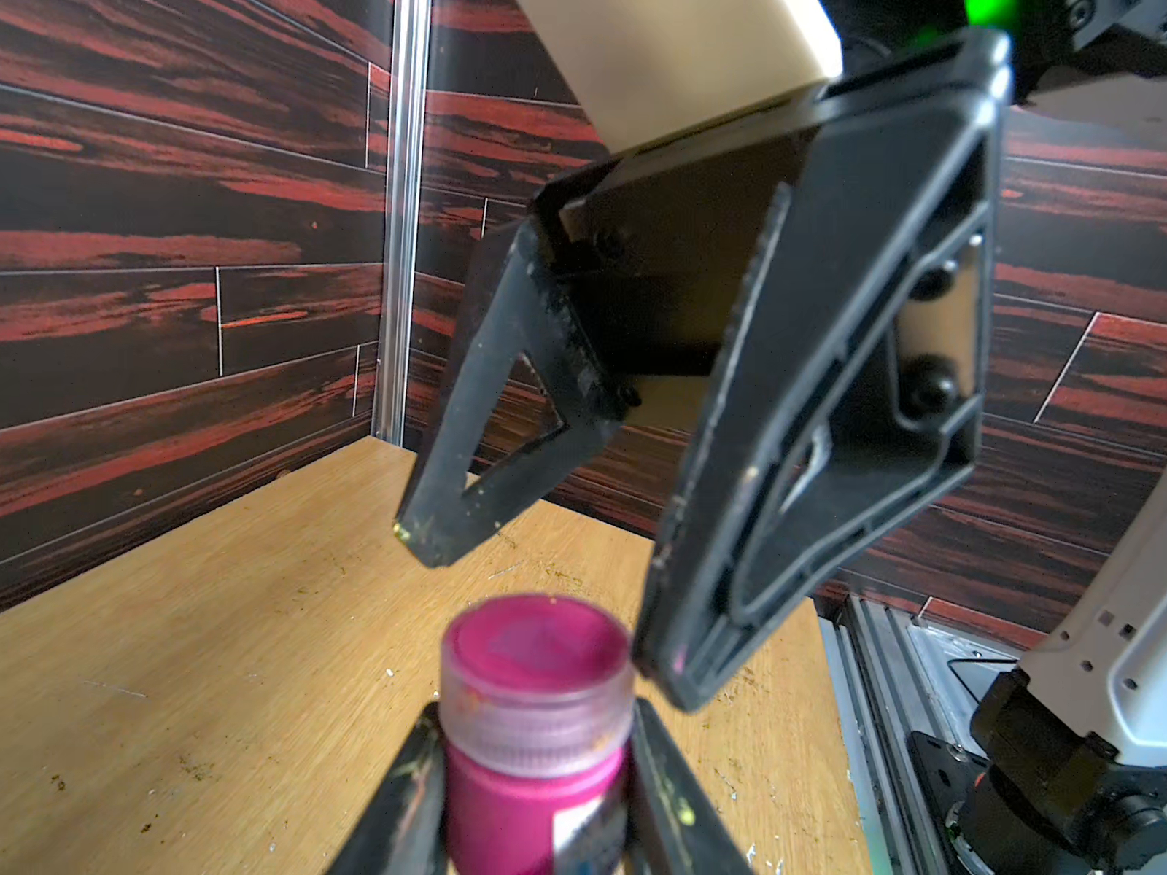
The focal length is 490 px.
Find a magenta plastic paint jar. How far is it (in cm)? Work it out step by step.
Pixel: (545, 822)
Endpoints: (445, 734), (629, 734)
Size in pixels = 629 - 445 = 184 px
True size ~ 2.8 cm
Distance = focal length * true size / size in pixels = 490 * 2.8 / 184 = 7.5 cm
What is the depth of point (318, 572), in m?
0.51
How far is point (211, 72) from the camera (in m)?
0.43
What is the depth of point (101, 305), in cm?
40.5
